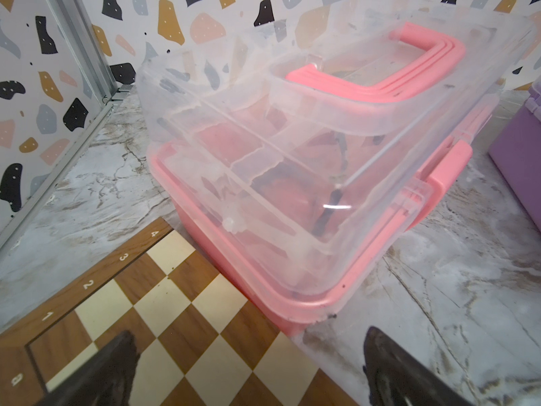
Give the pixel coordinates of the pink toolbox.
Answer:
[298,176]

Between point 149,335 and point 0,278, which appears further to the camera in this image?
point 0,278

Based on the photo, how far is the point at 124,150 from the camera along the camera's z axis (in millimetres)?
272

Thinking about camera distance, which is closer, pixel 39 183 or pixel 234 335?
pixel 234 335

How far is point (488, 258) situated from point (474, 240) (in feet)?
0.057

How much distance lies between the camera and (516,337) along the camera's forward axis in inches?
6.75

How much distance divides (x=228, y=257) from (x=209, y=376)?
60 mm

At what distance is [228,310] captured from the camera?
0.449 ft

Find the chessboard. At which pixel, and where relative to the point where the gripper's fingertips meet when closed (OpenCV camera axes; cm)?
(158,317), offset (-6.0, 1.2, 3.8)

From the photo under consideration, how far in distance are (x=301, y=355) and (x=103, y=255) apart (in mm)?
176

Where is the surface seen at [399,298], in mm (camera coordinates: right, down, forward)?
(97, 69, 182)

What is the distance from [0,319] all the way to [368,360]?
0.245 metres

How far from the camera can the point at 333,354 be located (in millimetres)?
153

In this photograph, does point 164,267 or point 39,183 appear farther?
point 39,183

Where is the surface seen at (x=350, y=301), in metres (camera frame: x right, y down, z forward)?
(0.059, 0.070, 0.176)

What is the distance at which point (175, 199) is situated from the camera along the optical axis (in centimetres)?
13.9

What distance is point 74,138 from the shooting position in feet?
1.151

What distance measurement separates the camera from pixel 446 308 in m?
0.180

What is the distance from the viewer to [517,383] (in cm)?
15.4
